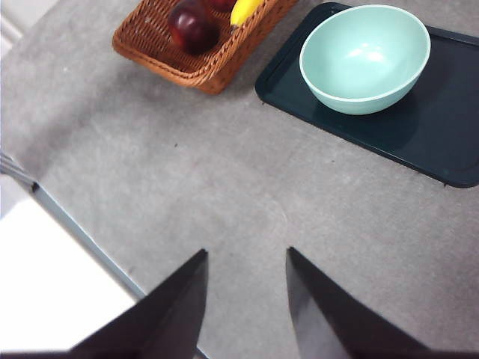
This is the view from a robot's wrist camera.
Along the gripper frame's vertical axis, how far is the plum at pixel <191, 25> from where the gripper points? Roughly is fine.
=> You'd move 10 centimetres up.
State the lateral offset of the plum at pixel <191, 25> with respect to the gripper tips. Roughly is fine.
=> Close to 7 centimetres to the left.
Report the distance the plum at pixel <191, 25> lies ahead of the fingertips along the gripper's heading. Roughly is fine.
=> Around 38 centimetres to go.
